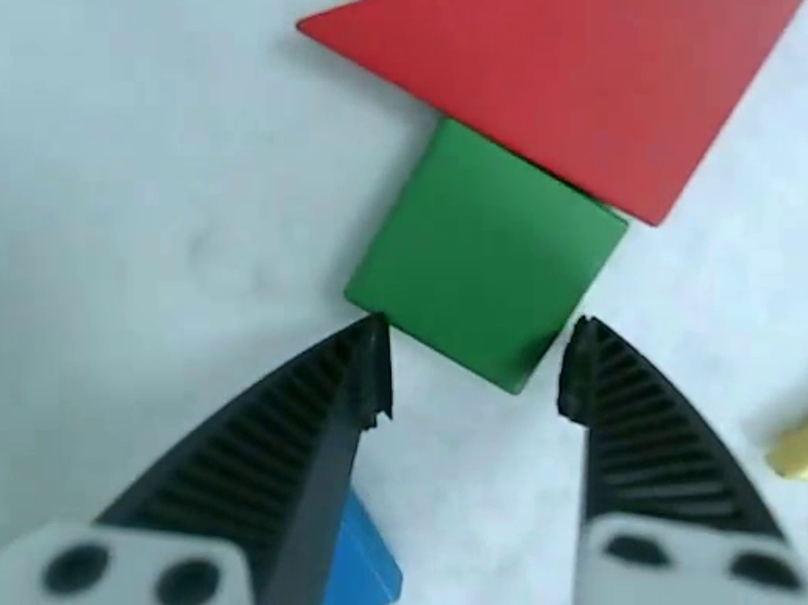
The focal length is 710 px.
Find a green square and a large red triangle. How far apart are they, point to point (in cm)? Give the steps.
Green square: pixel (485, 248), depth ≈ 12.5 cm
Large red triangle: pixel (612, 61), depth ≈ 11.9 cm
Offset in the image plane ≈ 3.8 cm
Depth offset = 12.5 − 11.9 = 0.6 cm
Straight-line distance = √(offset in the image plane² + depth offset²) = √(3.8² + 0.6²) = 3.8 cm
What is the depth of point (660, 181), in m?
0.122
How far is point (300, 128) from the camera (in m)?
0.134
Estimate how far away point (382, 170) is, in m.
0.133
